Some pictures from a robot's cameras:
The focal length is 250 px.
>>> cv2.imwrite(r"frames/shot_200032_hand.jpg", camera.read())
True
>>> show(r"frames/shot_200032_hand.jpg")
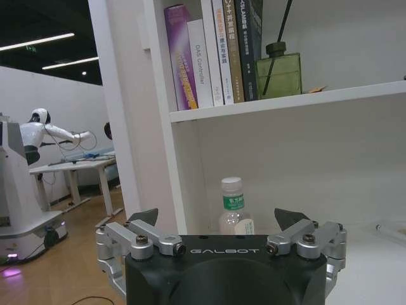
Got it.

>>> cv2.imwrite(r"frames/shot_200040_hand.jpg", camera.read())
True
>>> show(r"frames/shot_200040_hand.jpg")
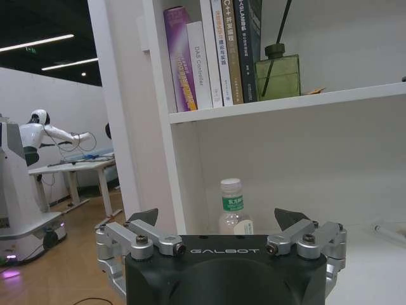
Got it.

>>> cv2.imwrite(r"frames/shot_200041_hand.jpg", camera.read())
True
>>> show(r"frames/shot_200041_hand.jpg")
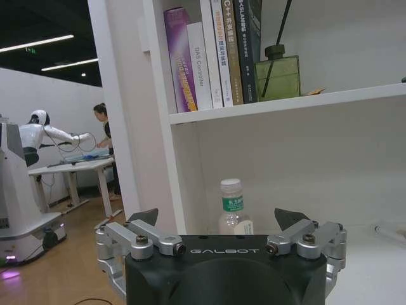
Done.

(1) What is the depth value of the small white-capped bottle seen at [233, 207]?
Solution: 0.48m.
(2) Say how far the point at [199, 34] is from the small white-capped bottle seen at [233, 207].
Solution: 0.34m.
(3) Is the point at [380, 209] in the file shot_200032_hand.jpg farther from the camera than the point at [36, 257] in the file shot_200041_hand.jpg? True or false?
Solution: False.
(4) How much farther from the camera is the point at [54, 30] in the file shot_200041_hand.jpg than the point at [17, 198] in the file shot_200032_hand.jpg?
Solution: 2.97m.
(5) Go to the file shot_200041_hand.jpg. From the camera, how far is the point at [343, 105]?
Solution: 0.62m.
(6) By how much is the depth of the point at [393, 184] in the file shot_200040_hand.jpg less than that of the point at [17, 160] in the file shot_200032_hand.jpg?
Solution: 1.62m.
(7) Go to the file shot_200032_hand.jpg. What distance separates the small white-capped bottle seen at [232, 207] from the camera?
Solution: 0.48m.
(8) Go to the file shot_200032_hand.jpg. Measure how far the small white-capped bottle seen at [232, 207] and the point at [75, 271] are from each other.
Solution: 2.06m.
